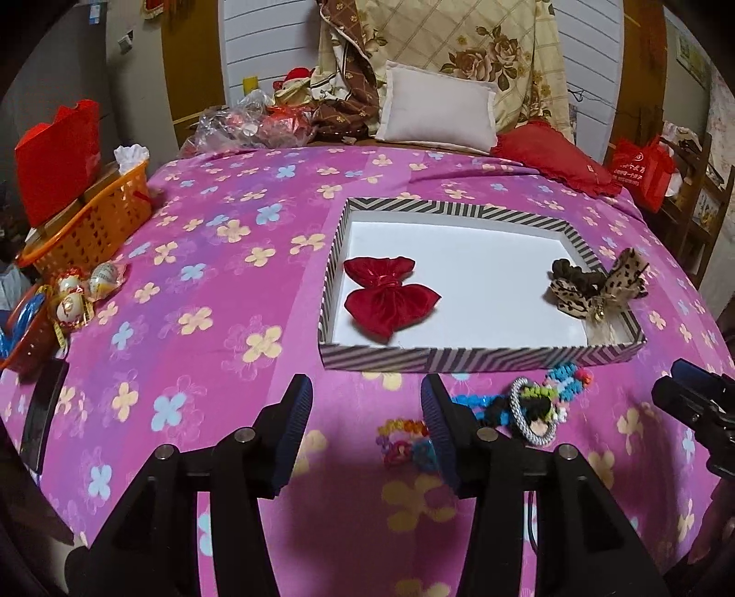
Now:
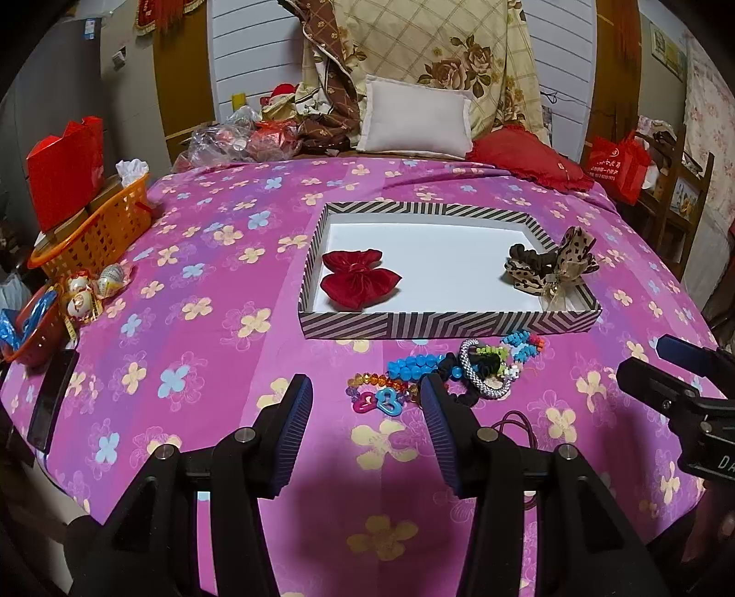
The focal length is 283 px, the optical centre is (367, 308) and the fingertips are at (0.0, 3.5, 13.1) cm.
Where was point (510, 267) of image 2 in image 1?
[556, 286]
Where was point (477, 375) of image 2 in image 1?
[525, 419]
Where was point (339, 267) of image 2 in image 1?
[365, 278]
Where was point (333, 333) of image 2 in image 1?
[359, 365]
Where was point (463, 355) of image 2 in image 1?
[514, 401]
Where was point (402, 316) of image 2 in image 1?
[446, 352]
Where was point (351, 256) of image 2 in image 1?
[378, 264]
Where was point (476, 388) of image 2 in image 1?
[522, 435]
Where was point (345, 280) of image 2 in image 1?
[373, 297]
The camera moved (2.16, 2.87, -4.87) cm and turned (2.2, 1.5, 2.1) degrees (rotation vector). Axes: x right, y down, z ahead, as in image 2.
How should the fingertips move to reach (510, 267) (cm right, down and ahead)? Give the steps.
Same point in image 1: (556, 286)
Lens distortion: too large to triangulate
Depth ≈ 29.8 cm
Right of the camera ≈ 16.6 cm
Down from the camera ≈ -4.8 cm
From the fingertips = (right, down, depth) - fingertips = (16.6, -4.8, 29.8) - (0.0, 3.5, 13.1) = (16.6, -8.3, 16.7) cm
Would closing now pinch that exact spot? no
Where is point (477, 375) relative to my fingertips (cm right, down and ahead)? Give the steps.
Same point in image 1: (525, 419)
Lens distortion: too large to triangulate
Depth ≈ 22.2 cm
Right of the camera ≈ 9.3 cm
Down from the camera ≈ 5.6 cm
From the fingertips = (right, down, depth) - fingertips = (9.3, 5.6, 22.2) - (0.0, 3.5, 13.1) = (9.3, 2.1, 9.1) cm
Would closing now pinch that exact spot? no
